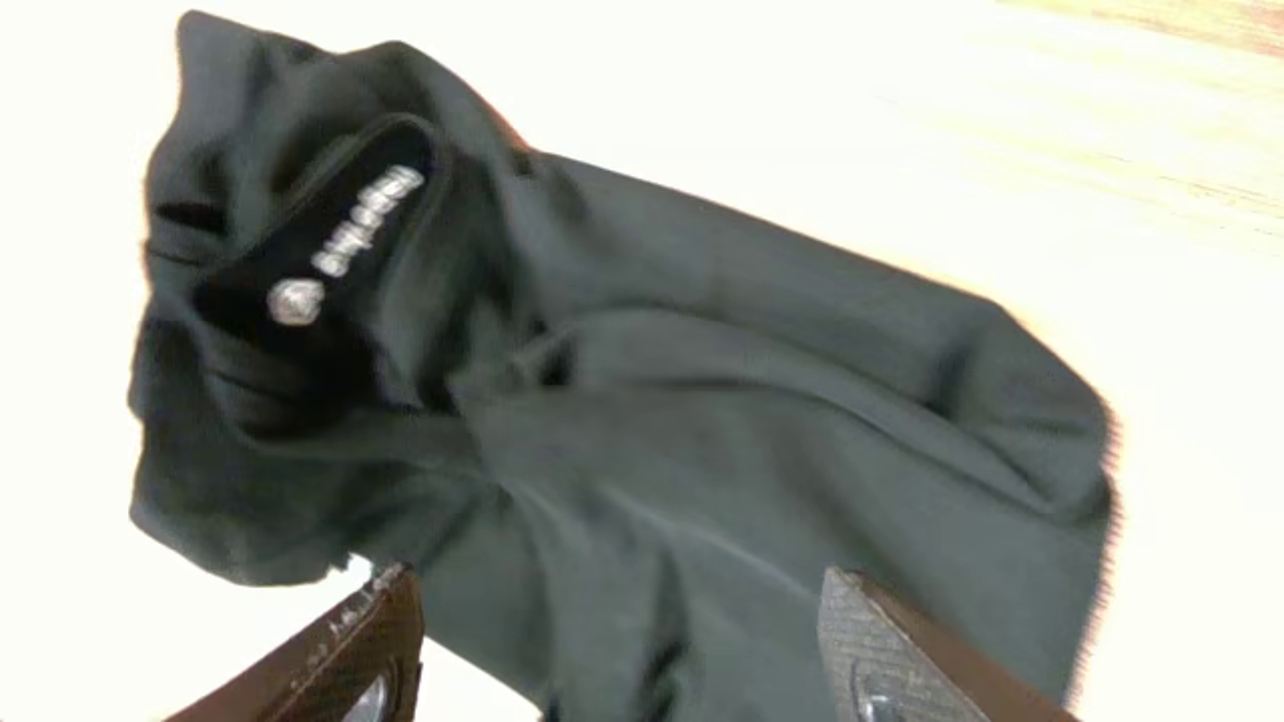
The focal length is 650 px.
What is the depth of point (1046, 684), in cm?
18.8
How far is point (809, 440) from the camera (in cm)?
20.2
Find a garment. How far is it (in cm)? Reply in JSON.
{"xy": [612, 404], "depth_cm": 21.4}
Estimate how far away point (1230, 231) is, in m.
0.181
